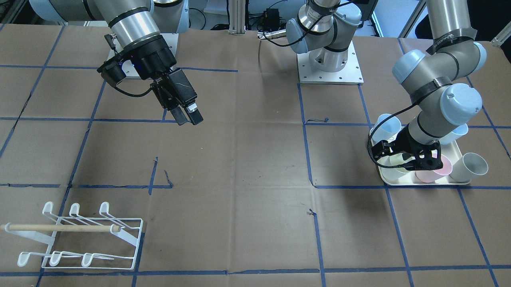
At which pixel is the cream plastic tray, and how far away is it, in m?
(448, 181), 0.892 m
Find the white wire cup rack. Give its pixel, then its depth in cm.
(104, 242), 75.7 cm
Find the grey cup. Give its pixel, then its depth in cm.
(471, 165), 88.2 cm
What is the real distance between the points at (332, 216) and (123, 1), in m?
0.731
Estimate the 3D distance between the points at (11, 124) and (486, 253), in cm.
152.2
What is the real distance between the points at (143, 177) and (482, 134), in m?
1.173
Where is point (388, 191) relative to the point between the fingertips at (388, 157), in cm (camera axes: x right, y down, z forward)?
1.2, 10.8, 2.6
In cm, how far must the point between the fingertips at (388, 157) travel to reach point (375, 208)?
15.9
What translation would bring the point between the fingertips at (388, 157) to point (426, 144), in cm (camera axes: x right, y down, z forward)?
0.7, -3.8, -17.6
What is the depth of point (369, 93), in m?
1.075
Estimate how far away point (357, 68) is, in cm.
112.0
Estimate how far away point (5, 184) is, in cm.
82.8
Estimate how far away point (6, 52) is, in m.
1.090
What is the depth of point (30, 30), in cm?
115.5
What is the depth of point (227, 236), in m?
0.779
